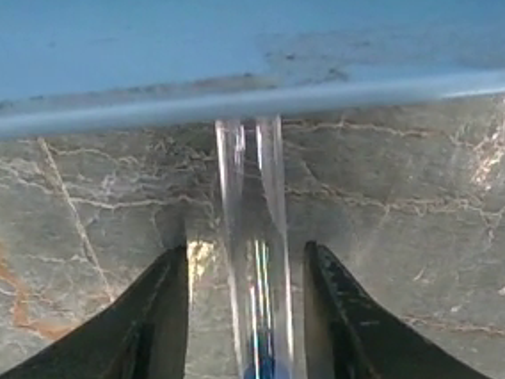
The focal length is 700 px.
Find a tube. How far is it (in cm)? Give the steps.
Pixel: (251, 175)
Edge pixels: (229, 285), (288, 281)
Span in pixels = √((288 - 229)² + (285 - 281)²) = 59 px
Physical span ≈ 1.3 cm
Distance from the camera = focal length · physical span / span in pixels = 700 · 1.3 / 59 = 15.4 cm
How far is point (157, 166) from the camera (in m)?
0.141
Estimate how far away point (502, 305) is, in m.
0.167
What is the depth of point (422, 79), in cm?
6.3
